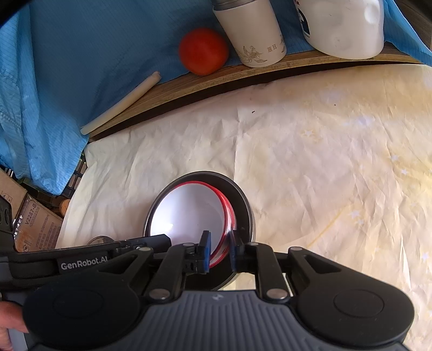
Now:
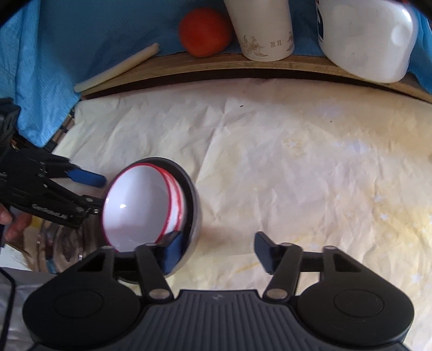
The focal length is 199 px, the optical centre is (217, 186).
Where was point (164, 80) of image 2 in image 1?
[172, 105]
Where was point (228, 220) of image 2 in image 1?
[273, 213]
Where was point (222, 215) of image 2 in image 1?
[267, 210]
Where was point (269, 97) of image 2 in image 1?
[275, 97]
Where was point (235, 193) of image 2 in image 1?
[273, 188]
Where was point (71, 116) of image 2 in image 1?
[83, 160]
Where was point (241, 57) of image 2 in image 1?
[243, 67]
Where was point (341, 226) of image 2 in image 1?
[372, 190]
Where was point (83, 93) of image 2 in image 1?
[90, 134]
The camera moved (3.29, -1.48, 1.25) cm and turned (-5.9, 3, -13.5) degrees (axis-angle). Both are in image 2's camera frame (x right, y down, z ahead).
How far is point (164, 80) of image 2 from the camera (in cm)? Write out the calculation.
Match in image 1: (172, 105)
Lens distortion: too large to triangulate
Estimated depth ≈ 30.7 cm
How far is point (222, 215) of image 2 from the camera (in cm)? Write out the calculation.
Match in image 1: (267, 210)
Lens distortion: small
With the camera's turn undone = (267, 210) rotated by (5.9, -3, 13.5) degrees = (251, 199)
Shift in x = 251 − 222 = 29 px
Pixels from centre = 251 − 217 = 34 px
Depth = (focal length × move right − pixels from centre × move ahead) ÷ shift = (199 × 3.29 − 34 × 1.25) ÷ 29 = (654.71 − 42.5) ÷ 29 = 612.21 ÷ 29 = 21.1 cm
